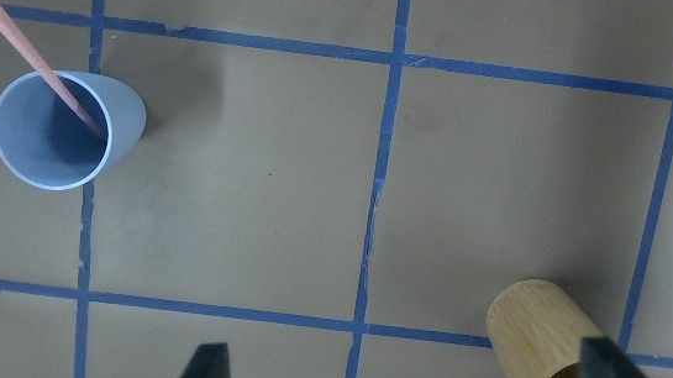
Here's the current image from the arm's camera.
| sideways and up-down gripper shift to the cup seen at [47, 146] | 241 millimetres to the left and 34 millimetres up |
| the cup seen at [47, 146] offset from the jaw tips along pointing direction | 265 millimetres |
